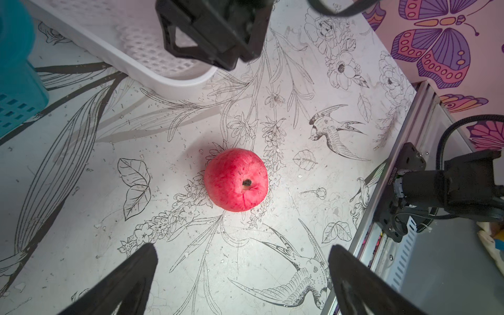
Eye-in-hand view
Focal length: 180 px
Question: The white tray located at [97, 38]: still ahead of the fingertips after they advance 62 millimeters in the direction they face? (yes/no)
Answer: yes

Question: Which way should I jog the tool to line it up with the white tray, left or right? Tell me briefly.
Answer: Left, judging by the image.

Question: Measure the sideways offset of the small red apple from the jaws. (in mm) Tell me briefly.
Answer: Just about 9 millimeters left.

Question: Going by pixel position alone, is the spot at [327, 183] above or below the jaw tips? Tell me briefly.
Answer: In the photo, the spot at [327, 183] is above the jaw tips.

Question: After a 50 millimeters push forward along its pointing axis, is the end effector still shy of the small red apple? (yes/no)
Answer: yes

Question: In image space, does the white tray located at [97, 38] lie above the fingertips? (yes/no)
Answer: Yes.

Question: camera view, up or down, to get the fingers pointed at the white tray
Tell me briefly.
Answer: Camera frame says up.

